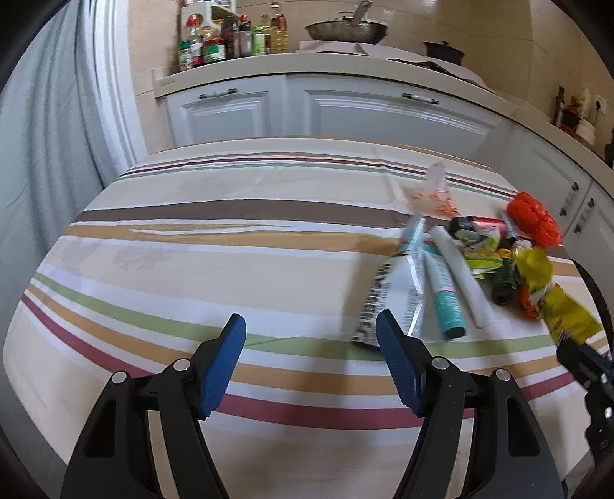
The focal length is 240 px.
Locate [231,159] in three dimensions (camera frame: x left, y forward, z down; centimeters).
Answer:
(11.9, 32.1, -15.0)

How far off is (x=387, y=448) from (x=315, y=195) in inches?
8.98

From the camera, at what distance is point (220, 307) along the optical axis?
0.480ft

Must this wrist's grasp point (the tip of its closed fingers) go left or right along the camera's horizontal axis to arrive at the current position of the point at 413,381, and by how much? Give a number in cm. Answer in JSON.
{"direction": "right", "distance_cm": 3.6}

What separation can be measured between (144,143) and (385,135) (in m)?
0.733

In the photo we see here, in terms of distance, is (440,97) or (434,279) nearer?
(434,279)

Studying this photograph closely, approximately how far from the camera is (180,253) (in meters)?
0.181

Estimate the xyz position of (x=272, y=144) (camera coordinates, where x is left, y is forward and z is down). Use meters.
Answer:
(0.065, 0.361, -0.191)

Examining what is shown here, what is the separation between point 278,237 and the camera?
196 mm

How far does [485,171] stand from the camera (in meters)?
0.346

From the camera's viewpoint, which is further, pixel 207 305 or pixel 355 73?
pixel 355 73

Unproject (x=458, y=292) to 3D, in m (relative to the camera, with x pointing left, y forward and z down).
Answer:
(-0.115, 0.155, 0.027)

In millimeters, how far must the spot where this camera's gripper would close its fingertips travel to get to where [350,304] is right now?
34

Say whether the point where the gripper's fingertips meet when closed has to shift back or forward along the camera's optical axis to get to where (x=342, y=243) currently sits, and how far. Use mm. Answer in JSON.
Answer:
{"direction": "forward", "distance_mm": 60}

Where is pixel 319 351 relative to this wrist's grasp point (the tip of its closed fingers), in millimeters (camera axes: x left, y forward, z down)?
(-5, -3, 19)

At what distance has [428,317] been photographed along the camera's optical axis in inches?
5.58

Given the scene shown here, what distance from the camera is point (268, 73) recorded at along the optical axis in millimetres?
495

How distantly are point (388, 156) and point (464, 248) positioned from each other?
0.222m

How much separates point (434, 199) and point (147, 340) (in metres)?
0.283

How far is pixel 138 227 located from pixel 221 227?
11.0 centimetres

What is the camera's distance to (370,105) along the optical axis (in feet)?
1.872

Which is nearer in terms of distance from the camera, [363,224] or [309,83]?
[363,224]

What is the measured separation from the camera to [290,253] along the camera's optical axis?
0.598ft

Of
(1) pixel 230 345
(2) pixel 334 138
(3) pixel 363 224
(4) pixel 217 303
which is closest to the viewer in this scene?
(1) pixel 230 345

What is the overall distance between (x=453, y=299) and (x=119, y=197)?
0.430 m

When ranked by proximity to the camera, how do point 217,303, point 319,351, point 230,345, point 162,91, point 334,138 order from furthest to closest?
point 162,91
point 334,138
point 217,303
point 319,351
point 230,345

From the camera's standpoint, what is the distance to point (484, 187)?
29.3cm
